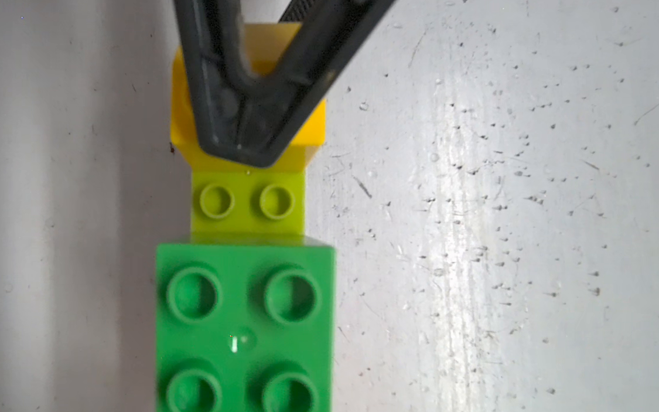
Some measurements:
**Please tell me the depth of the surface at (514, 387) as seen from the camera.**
179 millimeters.

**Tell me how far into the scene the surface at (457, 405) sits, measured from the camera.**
174 millimeters.

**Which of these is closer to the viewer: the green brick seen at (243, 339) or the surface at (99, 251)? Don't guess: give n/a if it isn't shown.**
The green brick seen at (243, 339).

